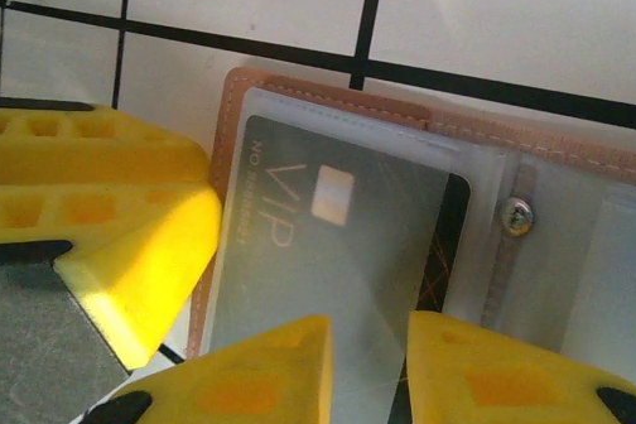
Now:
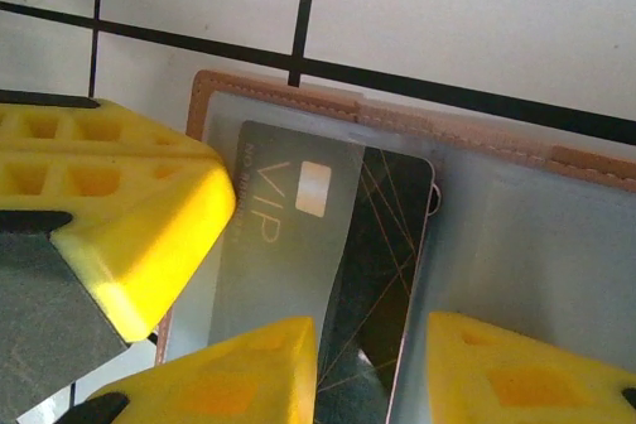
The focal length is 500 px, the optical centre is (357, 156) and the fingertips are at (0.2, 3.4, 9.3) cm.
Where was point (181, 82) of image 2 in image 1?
[217, 82]
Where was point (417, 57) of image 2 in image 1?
[508, 59]
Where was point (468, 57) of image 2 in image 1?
[574, 60]
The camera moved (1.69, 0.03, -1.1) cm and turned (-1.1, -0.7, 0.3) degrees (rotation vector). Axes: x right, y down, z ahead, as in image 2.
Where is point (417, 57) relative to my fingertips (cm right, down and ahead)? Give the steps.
In image 1: (508, 59)
Lens distortion: small
Without the rotation = (508, 59) rotated by (1.1, 0.7, -0.3) degrees = (515, 48)
Disparity in x = 515 - 417 = 98 px
Pixels from centre = 515 - 357 = 158 px
Depth = (focal length * move right - pixels from centre * move ahead) / disparity = (500 * 1.69 - 158 * (-1.1)) / 98 = (845 - (-173.8)) / 98 = 1018.8 / 98 = 10.4 cm
Right of the camera = (x - centre x) * depth / focal length = (417 - 357) * 10.4 / 500 = 1.2 cm
Down from the camera = (y - centre y) * depth / focal length = (57 - 156) * 10.4 / 500 = -2.1 cm
Offset = (right, down, depth) - fingertips = (1.2, -2.1, 10.4) - (0.2, 3.4, 9.3) = (1.0, -5.5, 1.1) cm
Between the fingers? no
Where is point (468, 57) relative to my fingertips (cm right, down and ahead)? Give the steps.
In image 1: (574, 60)
Lens distortion: small
Without the rotation = (574, 60) rotated by (1.1, 0.7, -0.3) degrees = (582, 48)
Disparity in x = 582 - 468 = 114 px
Pixels from centre = 582 - 357 = 225 px
Depth = (focal length * move right - pixels from centre * move ahead) / disparity = (500 * 1.69 - 225 * (-1.1)) / 114 = (845 - (-247.5)) / 114 = 1092.5 / 114 = 9.6 cm
Right of the camera = (x - centre x) * depth / focal length = (468 - 357) * 9.6 / 500 = 2.1 cm
Down from the camera = (y - centre y) * depth / focal length = (57 - 156) * 9.6 / 500 = -1.9 cm
Offset = (right, down, depth) - fingertips = (2.1, -1.9, 9.6) - (0.2, 3.4, 9.3) = (1.9, -5.3, 0.3) cm
Between the fingers? no
